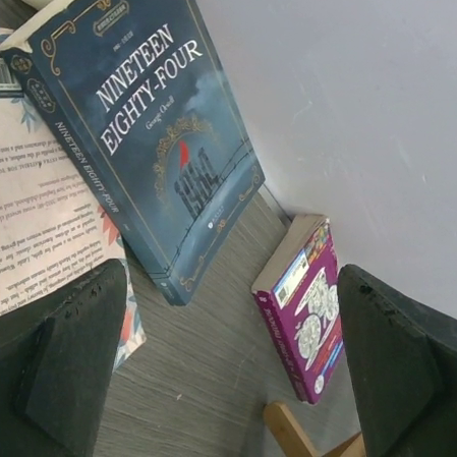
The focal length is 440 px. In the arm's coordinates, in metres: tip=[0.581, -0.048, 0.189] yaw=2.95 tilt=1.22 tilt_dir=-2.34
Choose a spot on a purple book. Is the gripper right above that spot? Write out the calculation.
Purple book: at (295, 283)
Where the gripper would land: (32, 255)
Offset right in the image ≈ 0.310 m
Offset up in the image ≈ -0.046 m
Image right, in the arm's axes = (cos(yaw), sin(yaw)) = (cos(2.95), sin(2.95)) = (-0.982, 0.190)
Image up, in the arm's axes = (-sin(yaw), cos(yaw)) = (-0.190, -0.982)
Move = offset right × image right + offset up × image up = 0.310 × (-0.982, 0.190) + (-0.046) × (-0.190, -0.982) = (-0.296, 0.104) m
New position = tip + move = (0.581, -0.048) + (-0.296, 0.104) = (0.285, 0.056) m
Length of the move = √((-0.296)² + 0.104²) = 0.314 m
Lined up (within 0.02 m)? 0.314 ≥ 0.02, so no
